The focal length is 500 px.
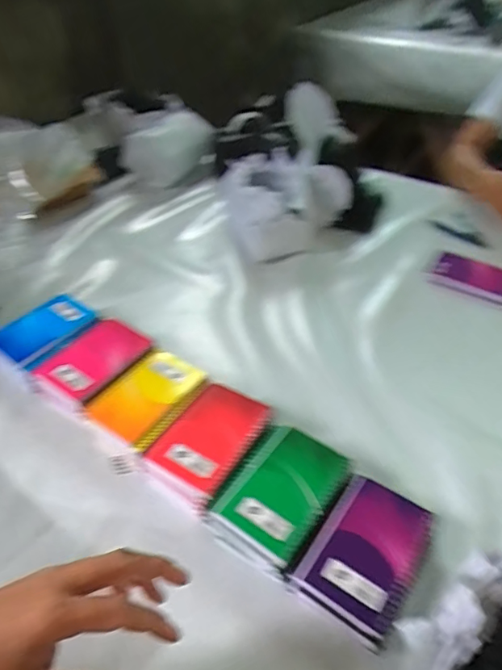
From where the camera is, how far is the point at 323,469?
1.676 feet

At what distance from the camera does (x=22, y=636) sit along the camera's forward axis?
0.921 feet

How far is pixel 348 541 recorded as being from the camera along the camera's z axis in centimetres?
46.8

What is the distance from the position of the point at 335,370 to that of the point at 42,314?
0.42m

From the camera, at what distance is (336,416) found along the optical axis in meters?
0.68

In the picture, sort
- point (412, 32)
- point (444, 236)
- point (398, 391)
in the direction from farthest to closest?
point (412, 32) > point (444, 236) > point (398, 391)

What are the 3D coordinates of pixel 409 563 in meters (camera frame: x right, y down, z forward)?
(0.146, 0.210, 0.456)

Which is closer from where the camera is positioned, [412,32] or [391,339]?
[391,339]

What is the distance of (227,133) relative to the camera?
3.533 ft

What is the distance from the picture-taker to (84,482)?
1.859ft

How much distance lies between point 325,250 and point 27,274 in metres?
0.51

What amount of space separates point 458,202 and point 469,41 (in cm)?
145.1

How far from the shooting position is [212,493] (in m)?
0.50

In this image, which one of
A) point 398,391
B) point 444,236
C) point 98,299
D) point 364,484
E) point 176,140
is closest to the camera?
point 364,484

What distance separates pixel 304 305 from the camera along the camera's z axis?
29.62 inches

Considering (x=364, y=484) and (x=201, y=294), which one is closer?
(x=364, y=484)

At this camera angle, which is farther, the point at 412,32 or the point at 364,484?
the point at 412,32

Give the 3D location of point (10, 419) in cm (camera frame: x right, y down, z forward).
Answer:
(-29.6, 10.4, 61.2)

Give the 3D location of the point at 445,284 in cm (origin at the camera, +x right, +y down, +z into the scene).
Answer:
(31.8, -8.2, 81.1)

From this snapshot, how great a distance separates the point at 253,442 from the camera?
537mm

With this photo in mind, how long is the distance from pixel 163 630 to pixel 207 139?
986 mm

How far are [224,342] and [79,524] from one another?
12.60 inches

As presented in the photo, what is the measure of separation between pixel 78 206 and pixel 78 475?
648 millimetres
